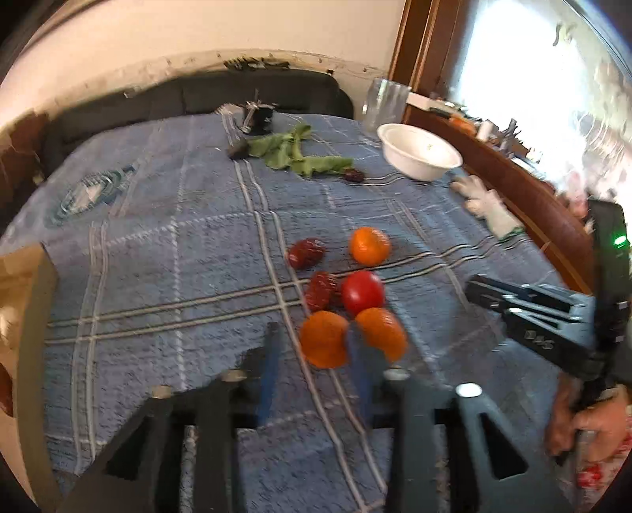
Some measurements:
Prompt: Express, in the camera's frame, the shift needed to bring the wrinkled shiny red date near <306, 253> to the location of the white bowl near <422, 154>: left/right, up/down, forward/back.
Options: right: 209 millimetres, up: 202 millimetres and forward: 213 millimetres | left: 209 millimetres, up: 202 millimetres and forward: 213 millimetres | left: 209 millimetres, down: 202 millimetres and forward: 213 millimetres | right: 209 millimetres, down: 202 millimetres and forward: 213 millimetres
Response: right: 209 millimetres, up: 202 millimetres and forward: 213 millimetres

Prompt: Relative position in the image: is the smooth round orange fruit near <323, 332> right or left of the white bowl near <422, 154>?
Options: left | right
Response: left

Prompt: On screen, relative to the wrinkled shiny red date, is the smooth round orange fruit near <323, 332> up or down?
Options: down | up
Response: down

